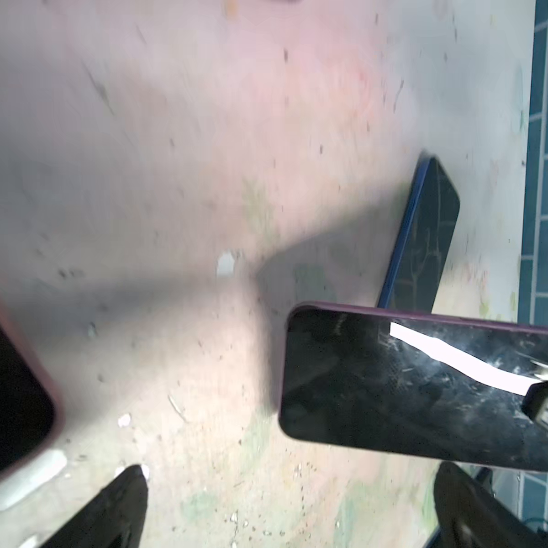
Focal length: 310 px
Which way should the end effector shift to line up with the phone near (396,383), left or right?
Right
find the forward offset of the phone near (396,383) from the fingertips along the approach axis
43mm
